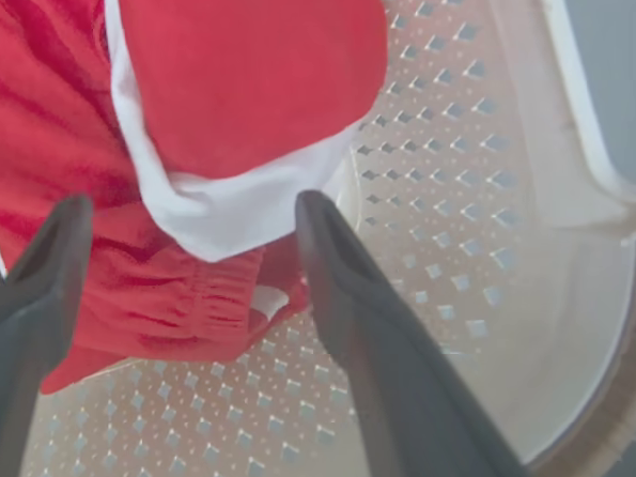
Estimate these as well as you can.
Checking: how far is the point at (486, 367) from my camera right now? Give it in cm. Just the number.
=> 19.9
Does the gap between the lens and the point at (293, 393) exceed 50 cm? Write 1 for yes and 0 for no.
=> 0
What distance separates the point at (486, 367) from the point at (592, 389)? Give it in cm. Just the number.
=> 3.5
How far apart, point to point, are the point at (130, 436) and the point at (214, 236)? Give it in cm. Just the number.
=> 10.5
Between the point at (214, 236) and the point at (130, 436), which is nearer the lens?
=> point at (214, 236)
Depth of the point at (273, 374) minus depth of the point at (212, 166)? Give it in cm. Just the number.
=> 7.9
